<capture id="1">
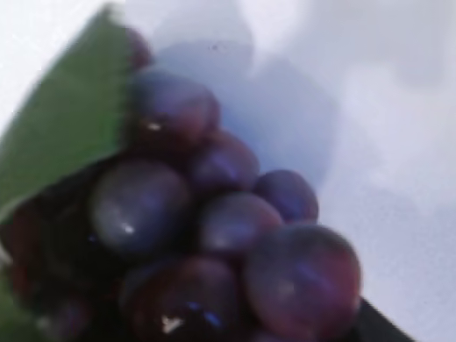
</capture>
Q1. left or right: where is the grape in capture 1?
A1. right

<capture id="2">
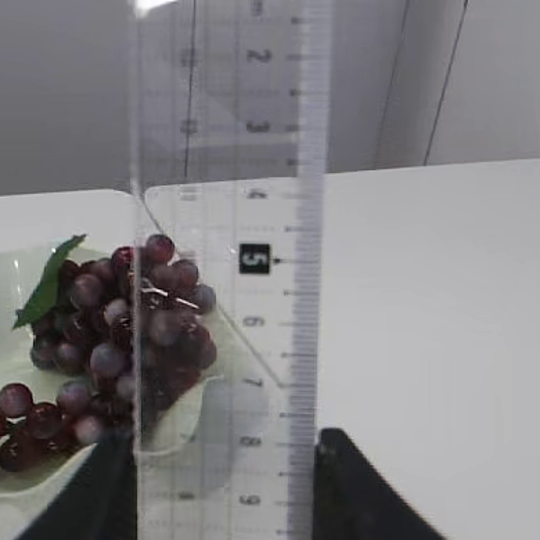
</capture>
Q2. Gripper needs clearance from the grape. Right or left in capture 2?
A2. right

